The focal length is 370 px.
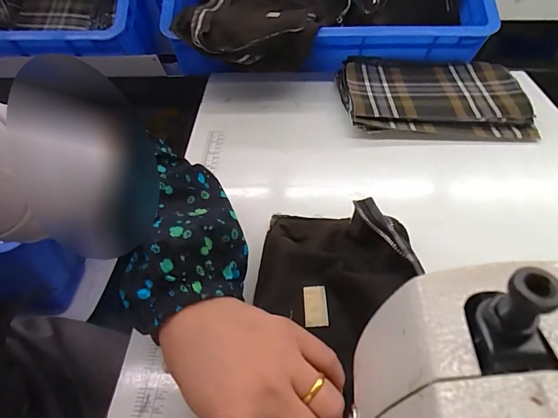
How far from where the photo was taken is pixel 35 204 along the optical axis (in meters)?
0.28

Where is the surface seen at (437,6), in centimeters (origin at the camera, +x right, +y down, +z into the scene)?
(26.7, -34.2, 61.6)

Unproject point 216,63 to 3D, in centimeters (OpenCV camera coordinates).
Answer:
(-10.2, -24.0, 60.1)

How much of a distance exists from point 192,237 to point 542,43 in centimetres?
101.5

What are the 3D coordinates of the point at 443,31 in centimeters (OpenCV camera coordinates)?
(25.2, -27.2, 55.9)

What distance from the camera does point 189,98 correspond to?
25.90 inches

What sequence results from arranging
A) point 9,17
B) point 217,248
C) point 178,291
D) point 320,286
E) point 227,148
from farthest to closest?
point 9,17
point 227,148
point 320,286
point 217,248
point 178,291

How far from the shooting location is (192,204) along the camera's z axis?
31.3 cm

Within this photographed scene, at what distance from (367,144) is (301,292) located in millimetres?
266

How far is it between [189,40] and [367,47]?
277mm

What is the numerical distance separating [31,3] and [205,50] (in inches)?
17.61

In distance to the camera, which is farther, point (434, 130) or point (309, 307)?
point (434, 130)

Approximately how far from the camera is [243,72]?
61.1cm

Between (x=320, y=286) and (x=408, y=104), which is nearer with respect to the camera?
(x=320, y=286)

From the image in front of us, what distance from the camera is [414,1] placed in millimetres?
616

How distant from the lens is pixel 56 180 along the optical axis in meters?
0.28

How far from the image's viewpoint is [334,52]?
588 mm

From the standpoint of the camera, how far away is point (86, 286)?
73.7 centimetres

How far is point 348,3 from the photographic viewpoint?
2.204ft

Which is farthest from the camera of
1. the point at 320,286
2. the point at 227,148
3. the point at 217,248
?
the point at 227,148

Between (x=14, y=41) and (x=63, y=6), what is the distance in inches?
6.01

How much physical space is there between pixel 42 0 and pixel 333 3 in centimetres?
54.1

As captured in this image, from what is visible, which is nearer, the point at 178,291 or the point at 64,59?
the point at 178,291
